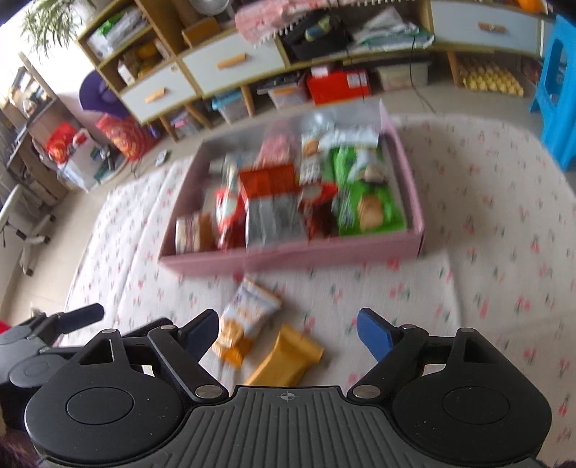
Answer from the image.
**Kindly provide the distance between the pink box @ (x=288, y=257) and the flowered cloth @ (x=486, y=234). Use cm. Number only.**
19.1

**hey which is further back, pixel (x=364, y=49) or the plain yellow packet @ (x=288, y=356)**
pixel (x=364, y=49)

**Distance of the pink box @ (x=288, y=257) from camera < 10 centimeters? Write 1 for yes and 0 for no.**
0

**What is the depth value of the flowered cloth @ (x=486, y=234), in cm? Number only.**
20.5

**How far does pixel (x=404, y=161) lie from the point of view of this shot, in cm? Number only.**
22.2

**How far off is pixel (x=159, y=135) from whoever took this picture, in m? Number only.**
1.204

